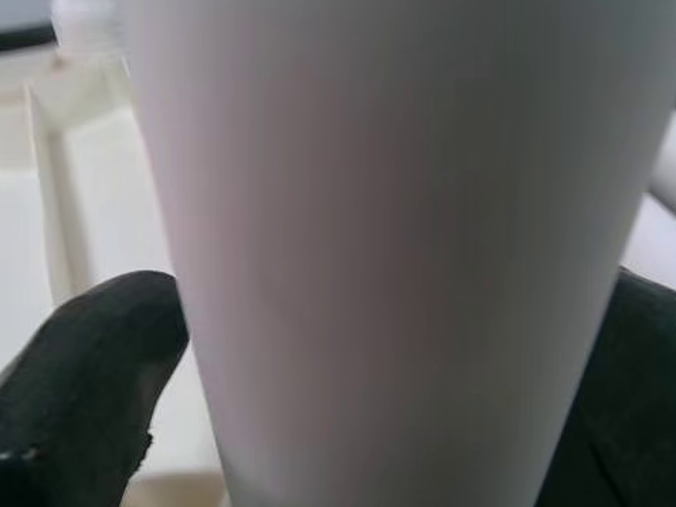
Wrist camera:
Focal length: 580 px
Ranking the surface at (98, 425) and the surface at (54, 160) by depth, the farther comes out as the surface at (54, 160).
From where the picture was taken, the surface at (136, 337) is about 72 millimeters away.
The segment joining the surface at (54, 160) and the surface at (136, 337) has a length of 210 millimeters.
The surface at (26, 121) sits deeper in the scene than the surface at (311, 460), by 200 millimeters.
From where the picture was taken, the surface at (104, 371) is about 65 millimeters away.
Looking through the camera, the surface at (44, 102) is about 268 millimeters away.
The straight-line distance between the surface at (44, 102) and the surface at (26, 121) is 14 millimeters.
